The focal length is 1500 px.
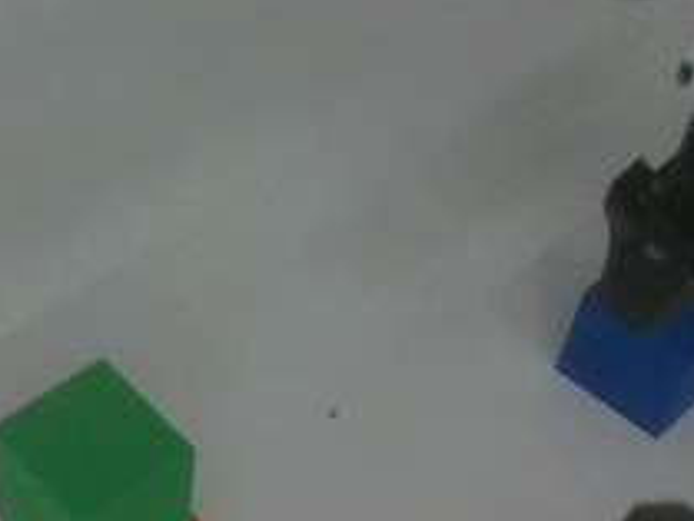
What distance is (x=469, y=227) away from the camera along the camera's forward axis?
72.8 cm

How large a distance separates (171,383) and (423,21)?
0.288m

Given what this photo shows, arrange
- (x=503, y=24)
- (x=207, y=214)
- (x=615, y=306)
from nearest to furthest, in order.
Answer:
(x=615, y=306), (x=207, y=214), (x=503, y=24)

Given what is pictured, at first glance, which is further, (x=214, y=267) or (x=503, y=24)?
(x=503, y=24)

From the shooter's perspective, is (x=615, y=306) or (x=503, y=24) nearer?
(x=615, y=306)

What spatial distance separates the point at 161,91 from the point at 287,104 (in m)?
0.066

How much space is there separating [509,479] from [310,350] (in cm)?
10.1

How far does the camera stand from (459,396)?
0.658 m

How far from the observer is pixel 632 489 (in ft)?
2.083

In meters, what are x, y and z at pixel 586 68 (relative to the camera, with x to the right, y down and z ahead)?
(0.123, -0.101, 0.820)

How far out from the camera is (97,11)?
825mm

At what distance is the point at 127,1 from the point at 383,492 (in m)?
0.348

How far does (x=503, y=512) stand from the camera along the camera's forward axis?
619 millimetres

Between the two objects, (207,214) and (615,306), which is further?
(207,214)

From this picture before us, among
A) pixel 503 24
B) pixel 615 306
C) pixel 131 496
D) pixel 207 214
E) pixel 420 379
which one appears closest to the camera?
pixel 131 496

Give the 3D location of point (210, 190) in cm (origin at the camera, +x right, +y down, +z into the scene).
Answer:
(-6.6, -3.4, 73.2)

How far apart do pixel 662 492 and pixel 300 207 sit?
210 mm

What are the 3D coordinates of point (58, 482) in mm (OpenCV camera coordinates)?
(-92, 72, 476)

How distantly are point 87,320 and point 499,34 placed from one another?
0.295 m

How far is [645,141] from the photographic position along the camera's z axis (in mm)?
783

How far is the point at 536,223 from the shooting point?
73.4cm

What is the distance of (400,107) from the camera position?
78.5 cm

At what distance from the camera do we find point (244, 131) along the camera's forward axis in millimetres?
765
